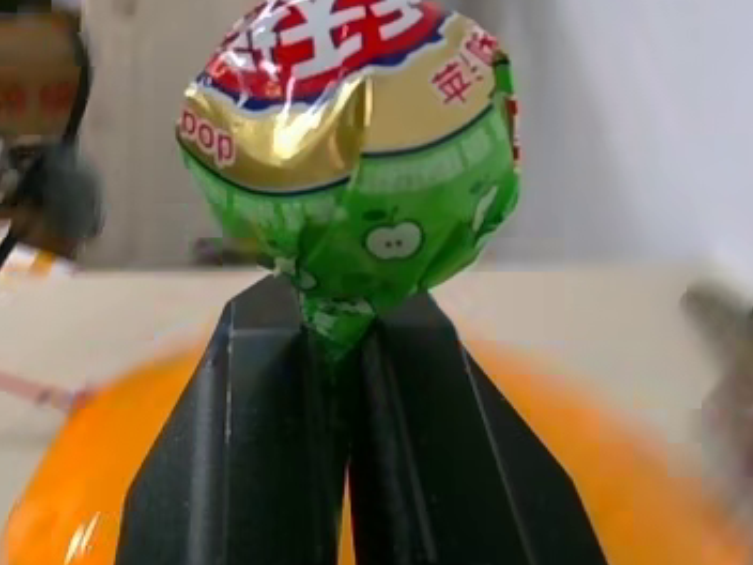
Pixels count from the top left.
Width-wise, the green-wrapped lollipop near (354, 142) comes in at 2.9 cm.
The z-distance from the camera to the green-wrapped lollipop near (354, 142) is 6.7 cm.
